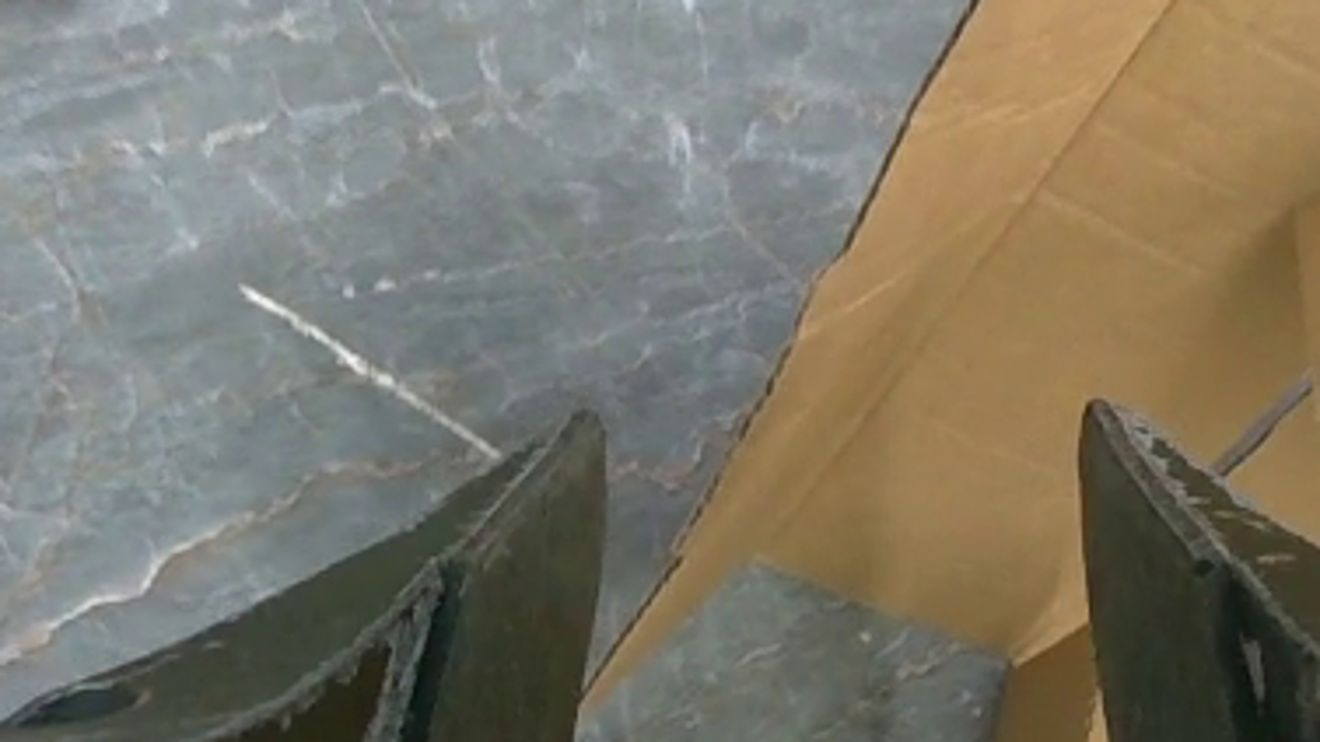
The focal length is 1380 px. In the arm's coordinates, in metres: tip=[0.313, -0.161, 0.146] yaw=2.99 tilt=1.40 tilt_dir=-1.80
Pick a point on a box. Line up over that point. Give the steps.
Box: pixel (1237, 22)
Where the gripper would land: (569, 692)
Gap right in the picture: about 0.055 m
Gap up in the picture: about 0.068 m
Picture right, in the arm's axes = (cos(yaw), sin(yaw)) = (cos(2.99), sin(2.99)) = (-0.989, 0.151)
Picture up, in the arm's axes = (-sin(yaw), cos(yaw)) = (-0.151, -0.989)
Move = gap right * picture right + gap up * picture up = 0.055 * (-0.989, 0.151) + 0.068 * (-0.151, -0.989) = (-0.065, -0.059) m
Target = tip + move = (0.313, -0.161) + (-0.065, -0.059) = (0.248, -0.220) m
Length of the move = sqrt((-0.065)^2 + (-0.059)^2) = 0.088 m
Lined up already (within 0.02 m)? 0.088 >= 0.02, so no
